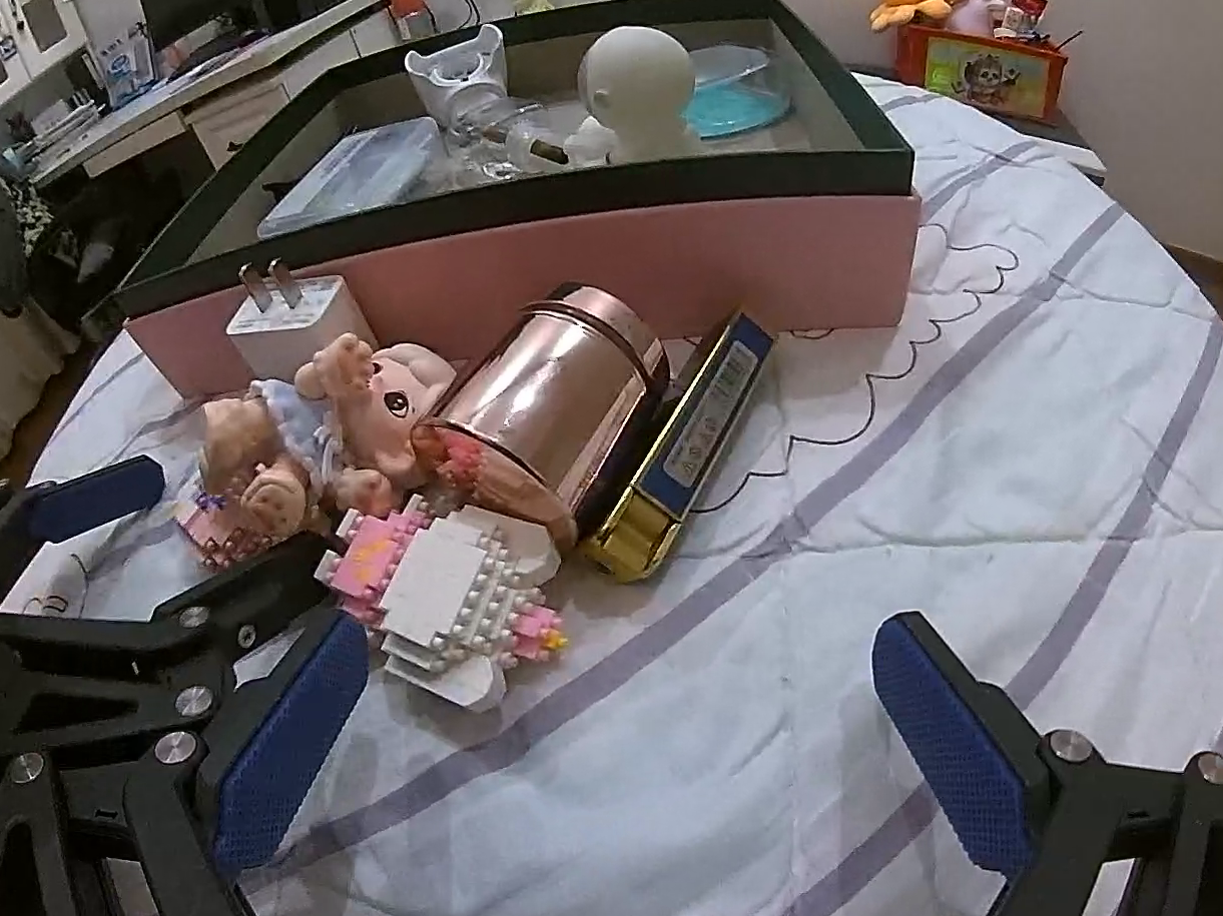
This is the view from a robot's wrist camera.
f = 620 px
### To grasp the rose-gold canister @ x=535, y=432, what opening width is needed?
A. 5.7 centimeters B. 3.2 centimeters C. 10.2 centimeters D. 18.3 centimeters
A. 5.7 centimeters

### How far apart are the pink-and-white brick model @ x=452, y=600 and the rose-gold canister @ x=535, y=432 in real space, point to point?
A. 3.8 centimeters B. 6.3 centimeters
A. 3.8 centimeters

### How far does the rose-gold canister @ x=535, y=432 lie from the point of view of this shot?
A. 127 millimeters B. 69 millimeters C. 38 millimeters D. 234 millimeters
A. 127 millimeters

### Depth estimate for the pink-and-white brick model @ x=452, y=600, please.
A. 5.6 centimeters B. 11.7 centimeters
B. 11.7 centimeters

